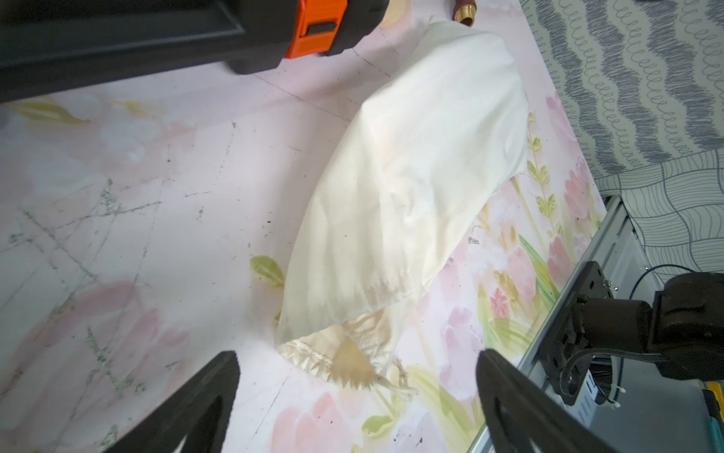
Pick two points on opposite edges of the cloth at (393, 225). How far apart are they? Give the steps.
Actual size ≈ 30.4 cm
Edge pixels: (315, 375), (494, 35)
Size in the image = √((494 - 315)² + (375 - 35)²) = 384 px
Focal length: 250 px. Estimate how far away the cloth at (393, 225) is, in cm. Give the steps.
Depth = focal length × actual size / size in the image = 250 × 30.4 / 384 = 19.8 cm
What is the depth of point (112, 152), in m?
0.146
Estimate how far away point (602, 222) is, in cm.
44.8
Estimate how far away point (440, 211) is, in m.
0.199
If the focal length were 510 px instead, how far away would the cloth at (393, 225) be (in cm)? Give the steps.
Depth = focal length × actual size / size in the image = 510 × 30.4 / 384 = 40.4 cm
